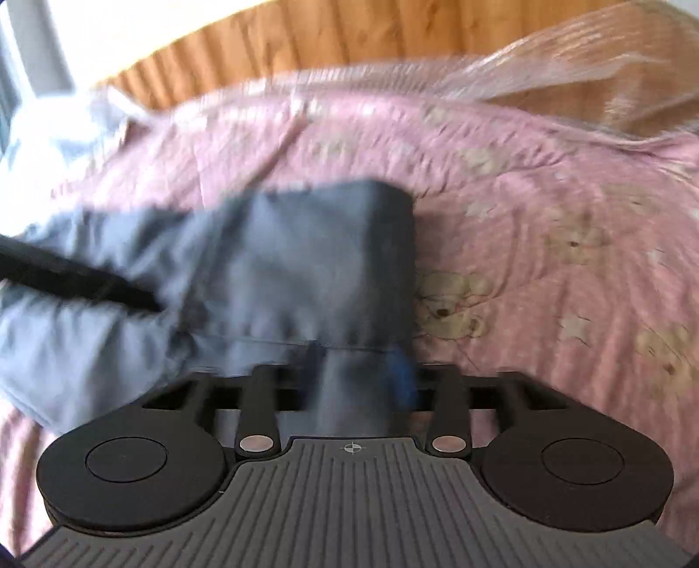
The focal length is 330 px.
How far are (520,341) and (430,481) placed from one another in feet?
0.51

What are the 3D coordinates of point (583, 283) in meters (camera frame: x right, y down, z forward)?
(0.160, -0.008, 0.190)

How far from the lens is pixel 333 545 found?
3.7cm

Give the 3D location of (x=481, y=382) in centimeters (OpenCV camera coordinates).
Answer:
(3.6, 2.6, 8.7)

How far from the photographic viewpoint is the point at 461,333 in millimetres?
192

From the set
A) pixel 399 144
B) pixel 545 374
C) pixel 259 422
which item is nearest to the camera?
pixel 259 422

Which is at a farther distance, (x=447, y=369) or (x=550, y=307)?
(x=550, y=307)

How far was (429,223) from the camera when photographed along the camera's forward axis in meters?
0.26

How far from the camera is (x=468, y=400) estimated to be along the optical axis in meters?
0.08

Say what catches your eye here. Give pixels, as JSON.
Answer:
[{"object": "garment", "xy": [305, 244]}, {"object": "blurred black bar", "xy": [78, 279]}]

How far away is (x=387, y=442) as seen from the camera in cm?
6.2

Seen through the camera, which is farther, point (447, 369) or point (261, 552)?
point (447, 369)

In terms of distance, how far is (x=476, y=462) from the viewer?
56 millimetres

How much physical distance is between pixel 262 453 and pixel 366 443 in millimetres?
21

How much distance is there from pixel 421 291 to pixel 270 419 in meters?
0.17

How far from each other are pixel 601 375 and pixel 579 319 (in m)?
0.04

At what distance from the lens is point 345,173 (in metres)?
0.33

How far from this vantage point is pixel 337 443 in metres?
0.06
